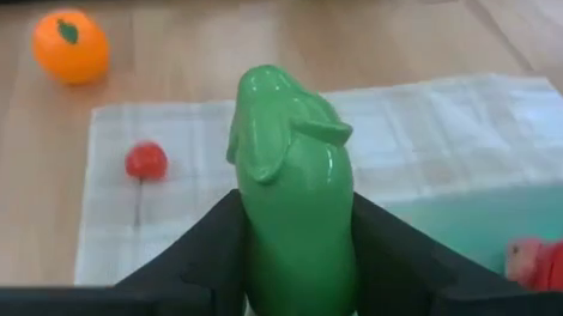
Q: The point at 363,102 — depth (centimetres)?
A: 30.6cm
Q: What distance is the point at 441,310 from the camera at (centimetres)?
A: 5.7cm
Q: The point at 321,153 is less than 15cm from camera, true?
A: Yes
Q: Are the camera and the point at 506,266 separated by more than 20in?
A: No
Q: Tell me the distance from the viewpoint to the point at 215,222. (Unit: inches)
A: 3.3in
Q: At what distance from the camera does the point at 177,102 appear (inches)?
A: 11.5in
